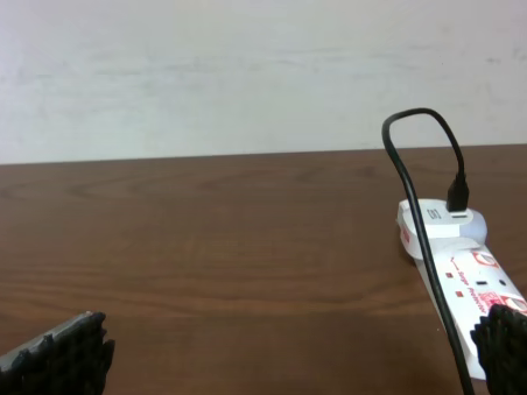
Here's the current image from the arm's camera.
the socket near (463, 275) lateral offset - Right 5.8 in.
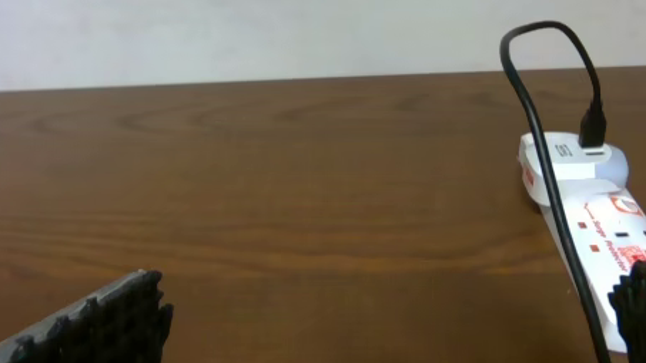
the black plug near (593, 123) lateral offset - Right 6.0 in.
